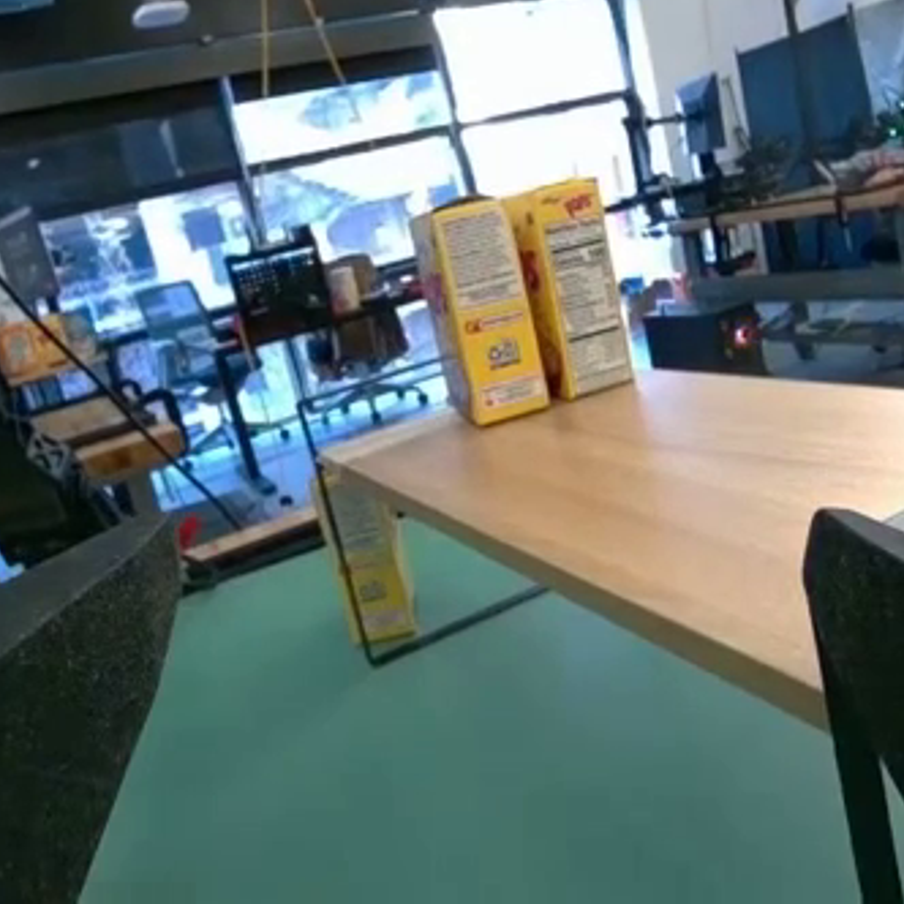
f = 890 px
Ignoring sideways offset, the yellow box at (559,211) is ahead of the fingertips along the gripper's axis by 41 centimeters.
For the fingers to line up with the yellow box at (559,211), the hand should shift 6 centimeters to the right.
